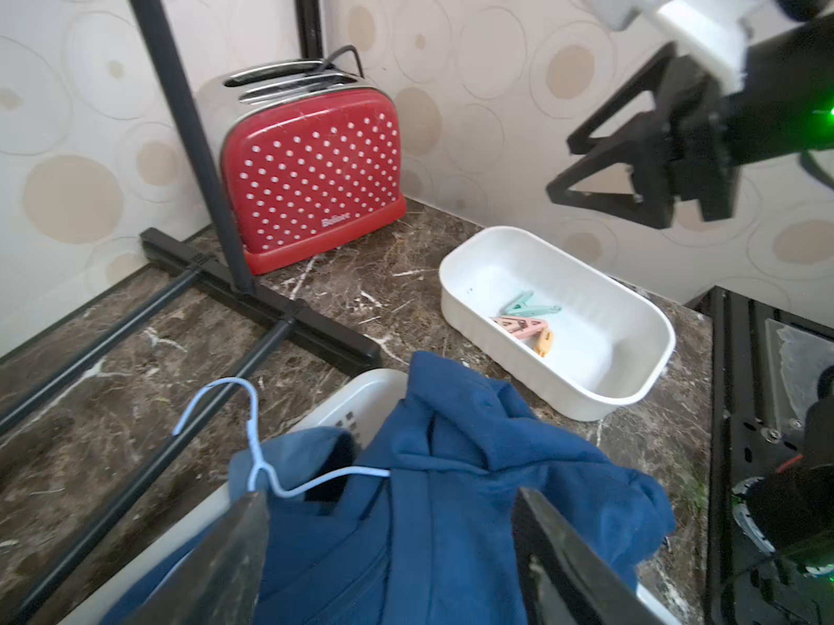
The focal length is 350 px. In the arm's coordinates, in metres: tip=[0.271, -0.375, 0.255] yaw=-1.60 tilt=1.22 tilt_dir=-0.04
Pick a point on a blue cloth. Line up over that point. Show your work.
Blue cloth: at (398, 554)
Spot straight below the gripper: (384, 579)
Gap right in the picture ≈ 0.007 m
Gap up in the picture ≈ 0.010 m
Picture right, in the arm's axes = (cos(yaw), sin(yaw)) = (cos(-1.60), sin(-1.60)) = (-0.029, -1.000)
Picture up, in the arm's axes = (-sin(yaw), cos(yaw)) = (1.000, -0.029)
Move = gap right × picture right + gap up × picture up = 0.007 × (-0.029, -1.000) + 0.010 × (1.000, -0.029) = (0.010, -0.007) m
Goal = tip + move = (0.271, -0.375) + (0.010, -0.007) = (0.281, -0.382) m
Length of the move = √(0.010² + (-0.007)²) = 0.012 m
Lined up before moving (within 0.02 m)? 0.012 < 0.02, so yes
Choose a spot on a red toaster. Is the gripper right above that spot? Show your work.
Red toaster: at (301, 126)
Spot straight below the gripper: (384, 579)
Gap right in the picture ≈ -0.100 m
Gap up in the picture ≈ 0.393 m
Picture right, in the arm's axes = (cos(yaw), sin(yaw)) = (cos(-1.60), sin(-1.60)) = (-0.029, -1.000)
Picture up, in the arm's axes = (-sin(yaw), cos(yaw)) = (1.000, -0.029)
Move = gap right × picture right + gap up × picture up = -0.100 × (-0.029, -1.000) + 0.393 × (1.000, -0.029) = (0.396, 0.089) m
Goal = tip + move = (0.271, -0.375) + (0.396, 0.089) = (0.667, -0.286) m
Length of the move = √(0.396² + 0.089²) = 0.406 m
Lined up (within 0.02 m)? 0.406 ≥ 0.02, so no
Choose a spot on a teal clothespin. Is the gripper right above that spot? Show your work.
Teal clothespin: at (516, 309)
Spot straight below the gripper: (384, 579)
Gap right in the picture ≈ 0.173 m
Gap up in the picture ≈ 0.289 m
Picture right, in the arm's axes = (cos(yaw), sin(yaw)) = (cos(-1.60), sin(-1.60)) = (-0.029, -1.000)
Picture up, in the arm's axes = (-sin(yaw), cos(yaw)) = (1.000, -0.029)
Move = gap right × picture right + gap up × picture up = 0.173 × (-0.029, -1.000) + 0.289 × (1.000, -0.029) = (0.284, -0.181) m
Goal = tip + move = (0.271, -0.375) + (0.284, -0.181) = (0.555, -0.556) m
Length of the move = √(0.284² + (-0.181)²) = 0.337 m
Lined up (within 0.02 m)? 0.337 ≥ 0.02, so no
